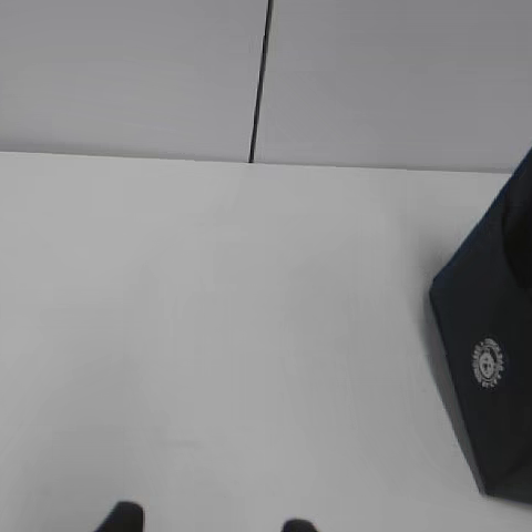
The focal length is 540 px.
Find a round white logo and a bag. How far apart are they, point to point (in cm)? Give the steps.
Round white logo: pixel (488, 359), depth ≈ 35.9 cm
Bag: pixel (490, 293), depth ≈ 36.6 cm
Difference in the image plane ≈ 4.3 cm
Depth difference = 36.6 − 35.9 = 0.7 cm
Straight-line distance = √(difference in the image plane² + depth difference²) = √(4.3² + 0.7²) = 4.4 cm
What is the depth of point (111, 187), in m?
0.54
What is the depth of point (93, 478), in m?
0.33
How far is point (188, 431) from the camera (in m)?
0.36
